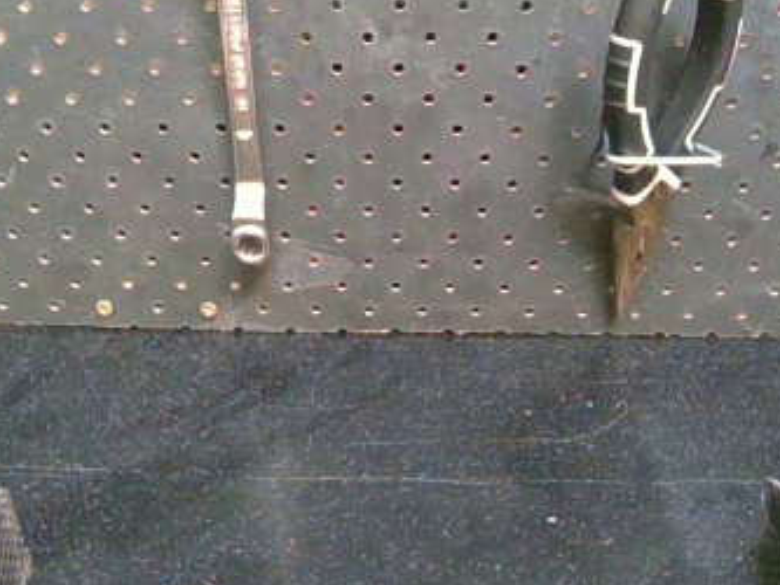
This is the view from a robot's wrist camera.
fingertip distance (the slim wrench near [230, 38]) - 24.9 cm.
